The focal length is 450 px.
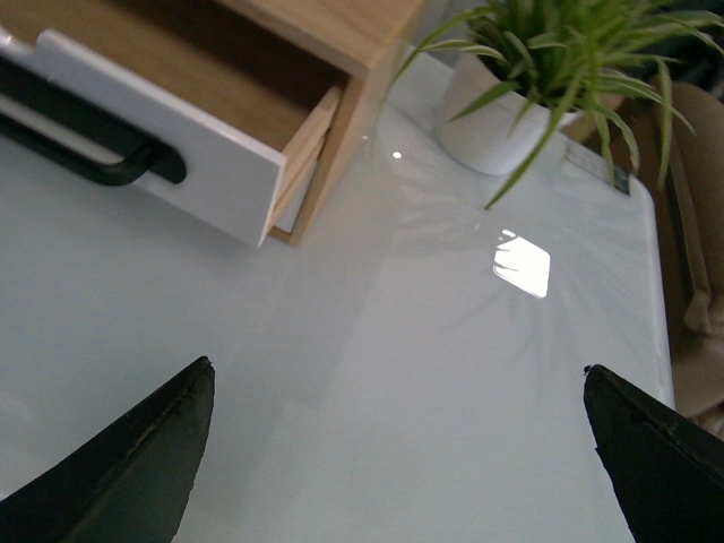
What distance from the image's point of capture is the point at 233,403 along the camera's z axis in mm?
362

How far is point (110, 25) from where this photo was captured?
347mm

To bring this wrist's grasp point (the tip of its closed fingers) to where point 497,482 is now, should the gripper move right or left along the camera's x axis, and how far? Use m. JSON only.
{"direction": "right", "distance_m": 0.115}

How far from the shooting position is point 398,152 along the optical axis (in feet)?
2.018

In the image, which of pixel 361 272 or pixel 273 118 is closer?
pixel 273 118

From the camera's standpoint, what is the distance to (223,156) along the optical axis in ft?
0.803

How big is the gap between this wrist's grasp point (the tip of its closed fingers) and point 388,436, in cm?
31.8

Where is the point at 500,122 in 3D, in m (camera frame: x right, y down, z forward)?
(0.171, -0.191, 0.555)

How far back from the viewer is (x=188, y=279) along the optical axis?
402 millimetres

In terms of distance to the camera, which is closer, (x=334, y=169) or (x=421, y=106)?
(x=334, y=169)

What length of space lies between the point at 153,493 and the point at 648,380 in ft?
2.065

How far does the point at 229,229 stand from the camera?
291 millimetres

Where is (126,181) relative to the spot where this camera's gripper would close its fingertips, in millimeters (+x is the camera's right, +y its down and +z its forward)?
(-138, -75, 147)

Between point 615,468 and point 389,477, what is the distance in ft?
1.039

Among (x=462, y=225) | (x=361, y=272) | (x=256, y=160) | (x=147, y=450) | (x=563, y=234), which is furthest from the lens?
(x=563, y=234)

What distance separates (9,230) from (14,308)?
7.3 cm

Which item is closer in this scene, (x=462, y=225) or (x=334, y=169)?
(x=334, y=169)

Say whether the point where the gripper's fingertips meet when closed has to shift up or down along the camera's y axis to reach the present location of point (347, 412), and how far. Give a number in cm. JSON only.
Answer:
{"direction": "down", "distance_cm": 9.6}

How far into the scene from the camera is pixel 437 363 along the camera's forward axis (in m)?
0.455

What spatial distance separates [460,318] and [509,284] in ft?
0.329

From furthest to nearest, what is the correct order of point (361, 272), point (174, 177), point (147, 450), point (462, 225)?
1. point (462, 225)
2. point (361, 272)
3. point (174, 177)
4. point (147, 450)

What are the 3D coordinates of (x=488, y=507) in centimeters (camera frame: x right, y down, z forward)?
(11.0, 20.2, 39.2)

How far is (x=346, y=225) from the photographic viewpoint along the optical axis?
508 mm

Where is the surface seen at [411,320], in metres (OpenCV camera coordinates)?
(0.051, 0.046, 0.471)

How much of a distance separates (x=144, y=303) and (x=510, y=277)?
414 mm

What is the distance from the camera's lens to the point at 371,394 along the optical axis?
0.412m

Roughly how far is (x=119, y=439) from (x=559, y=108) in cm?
55.6
